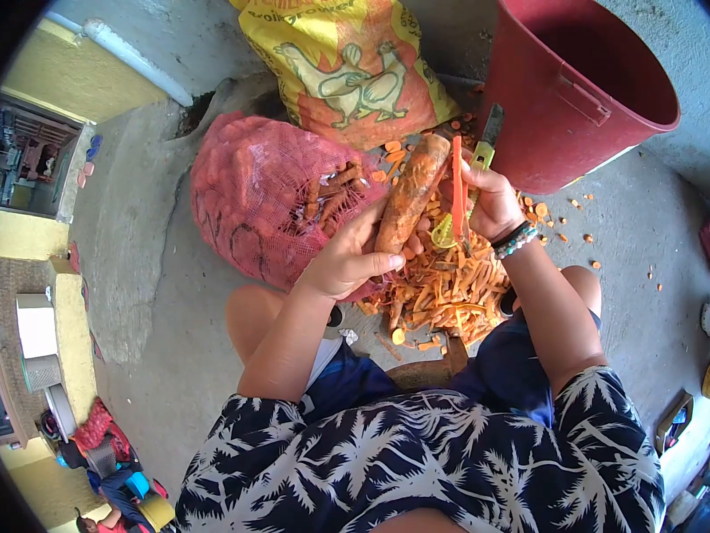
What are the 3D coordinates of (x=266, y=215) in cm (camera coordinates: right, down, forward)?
(-22.4, -12.9, 65.4)

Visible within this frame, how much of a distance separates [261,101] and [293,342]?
1.075m

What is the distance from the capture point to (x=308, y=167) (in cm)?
64.9

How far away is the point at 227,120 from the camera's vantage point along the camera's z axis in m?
0.745

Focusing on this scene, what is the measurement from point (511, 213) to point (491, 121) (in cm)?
10.8

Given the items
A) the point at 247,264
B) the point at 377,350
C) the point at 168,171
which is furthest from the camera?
the point at 168,171

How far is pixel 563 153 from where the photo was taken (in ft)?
1.337

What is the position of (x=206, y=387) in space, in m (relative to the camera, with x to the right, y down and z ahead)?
(-0.669, 0.528, 0.992)

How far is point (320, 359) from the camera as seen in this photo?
1.319 ft

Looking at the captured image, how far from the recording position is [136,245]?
1074mm

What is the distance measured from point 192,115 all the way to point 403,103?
1.323 meters

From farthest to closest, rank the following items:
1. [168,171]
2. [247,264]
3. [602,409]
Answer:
1. [168,171]
2. [247,264]
3. [602,409]

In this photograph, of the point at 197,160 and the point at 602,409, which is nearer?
the point at 602,409

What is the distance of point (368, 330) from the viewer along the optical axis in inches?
31.90

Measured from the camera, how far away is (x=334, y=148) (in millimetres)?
707

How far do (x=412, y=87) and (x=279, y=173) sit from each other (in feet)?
1.370

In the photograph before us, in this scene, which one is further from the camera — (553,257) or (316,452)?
(553,257)

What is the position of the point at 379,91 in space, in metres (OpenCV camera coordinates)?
(0.053, -0.434, 0.576)

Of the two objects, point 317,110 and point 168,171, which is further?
point 168,171

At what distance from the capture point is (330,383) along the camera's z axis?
38.3 cm

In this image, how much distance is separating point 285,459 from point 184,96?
64.41 inches

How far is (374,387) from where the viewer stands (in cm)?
41.9

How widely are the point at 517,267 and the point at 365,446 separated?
248mm
